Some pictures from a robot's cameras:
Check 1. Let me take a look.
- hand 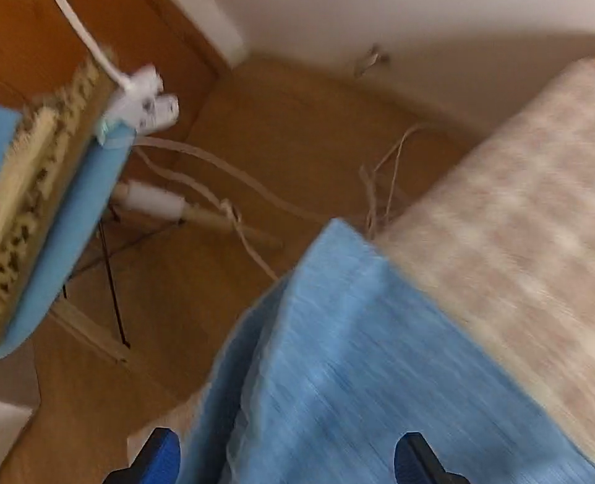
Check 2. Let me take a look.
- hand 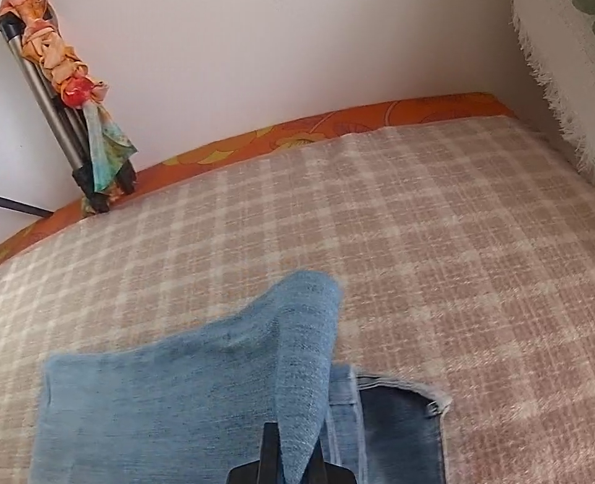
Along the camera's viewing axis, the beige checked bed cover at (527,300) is 0.23 m out.
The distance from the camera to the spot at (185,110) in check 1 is 1.20 m.
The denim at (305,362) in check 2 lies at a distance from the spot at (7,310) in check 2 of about 0.45 m.
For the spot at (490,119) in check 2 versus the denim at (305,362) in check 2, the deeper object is the spot at (490,119) in check 2.
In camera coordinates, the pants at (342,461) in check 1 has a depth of 0.18 m.
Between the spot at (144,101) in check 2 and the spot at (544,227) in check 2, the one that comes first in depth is the spot at (544,227) in check 2.
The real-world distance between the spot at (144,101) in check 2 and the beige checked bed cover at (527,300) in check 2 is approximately 0.47 m.
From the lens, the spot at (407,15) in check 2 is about 0.40 m away.
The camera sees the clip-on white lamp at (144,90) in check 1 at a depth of 0.40 m.
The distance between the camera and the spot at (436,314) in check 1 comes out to 0.19 m.
